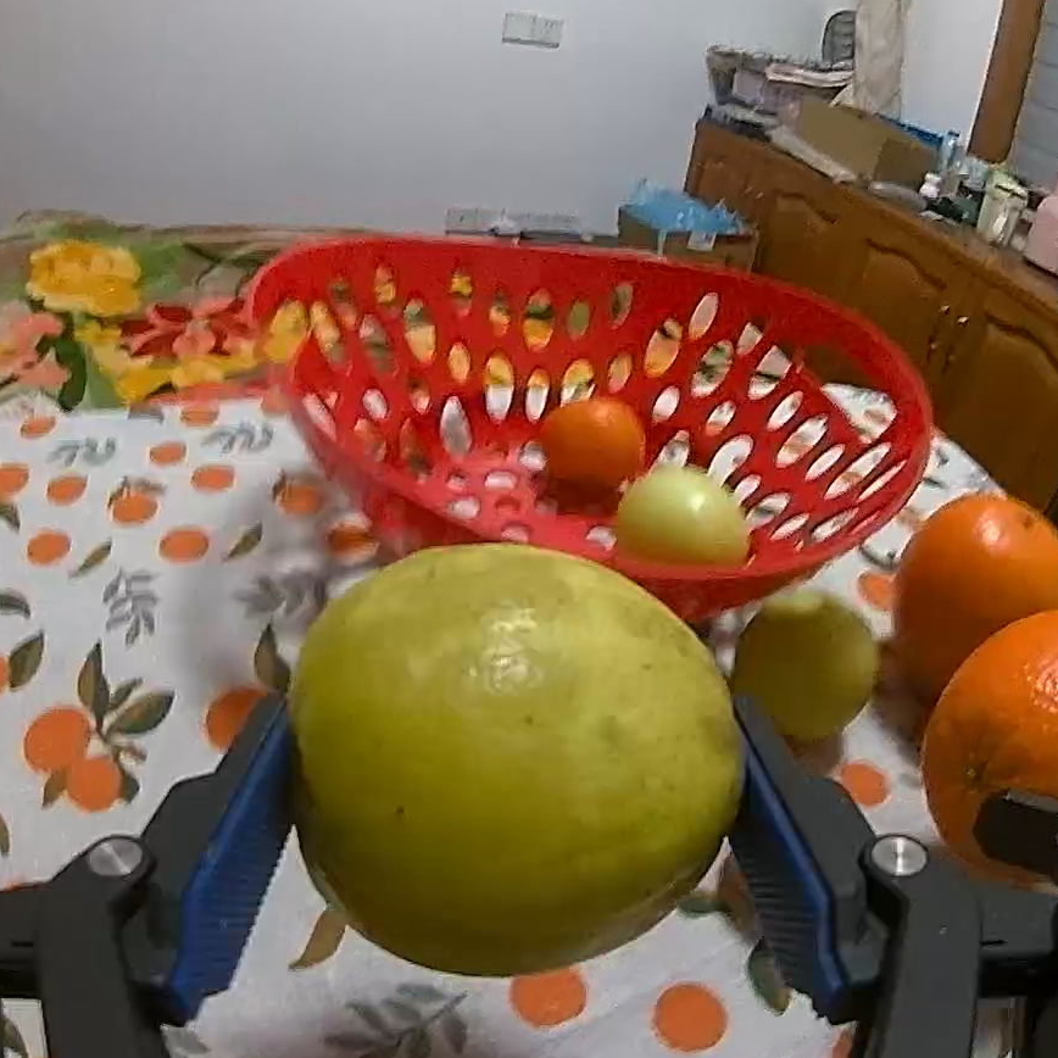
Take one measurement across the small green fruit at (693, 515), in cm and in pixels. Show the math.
Physical size ≈ 4.8 cm
Edge pixels: (616, 514), (745, 517)
Size in the image = √((745 − 616)² + (517 − 514)²) = 129 px
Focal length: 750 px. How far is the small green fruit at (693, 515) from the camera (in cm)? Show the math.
Distance from the camera = focal length × physical size ÷ size in the image = 750 × 4.8 ÷ 129 = 27.9 cm
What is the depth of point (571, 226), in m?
2.247
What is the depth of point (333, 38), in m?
1.680
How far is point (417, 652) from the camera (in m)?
0.084
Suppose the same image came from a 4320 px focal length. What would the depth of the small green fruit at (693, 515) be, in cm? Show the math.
Distance from the camera = focal length × physical size ÷ size in the image = 4320 × 4.8 ÷ 129 = 160.7 cm
